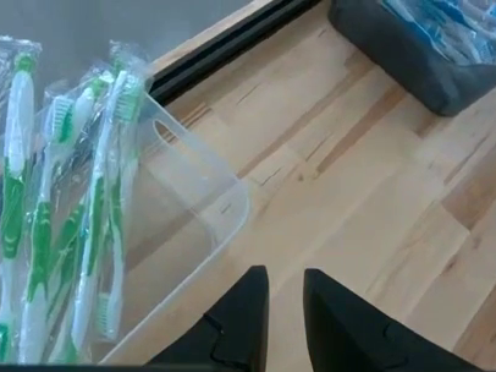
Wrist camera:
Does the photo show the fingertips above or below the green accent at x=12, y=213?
Below

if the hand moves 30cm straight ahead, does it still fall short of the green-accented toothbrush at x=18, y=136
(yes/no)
No

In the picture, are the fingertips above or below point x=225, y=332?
Above

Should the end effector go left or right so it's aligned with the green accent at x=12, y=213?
Left

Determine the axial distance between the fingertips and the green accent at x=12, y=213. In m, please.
Roughly 0.13m

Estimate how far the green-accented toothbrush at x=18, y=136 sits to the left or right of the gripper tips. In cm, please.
Left by 15cm

